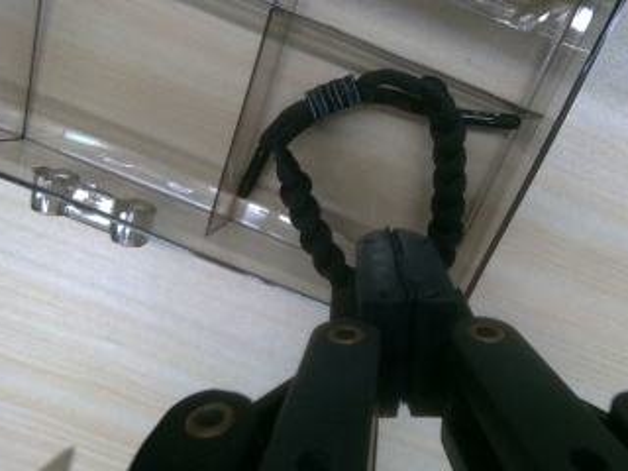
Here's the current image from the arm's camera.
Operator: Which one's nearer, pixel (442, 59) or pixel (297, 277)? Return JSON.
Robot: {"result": "pixel (442, 59)"}
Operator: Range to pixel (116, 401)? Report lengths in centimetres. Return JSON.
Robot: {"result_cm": 16.8}
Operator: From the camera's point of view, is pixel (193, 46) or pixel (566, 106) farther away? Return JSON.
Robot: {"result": "pixel (193, 46)"}
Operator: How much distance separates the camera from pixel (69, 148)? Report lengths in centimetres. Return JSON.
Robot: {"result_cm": 14.3}
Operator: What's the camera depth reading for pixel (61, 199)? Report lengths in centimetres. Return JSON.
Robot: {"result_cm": 12.5}
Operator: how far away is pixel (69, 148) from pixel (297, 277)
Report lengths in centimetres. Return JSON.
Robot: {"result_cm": 8.4}
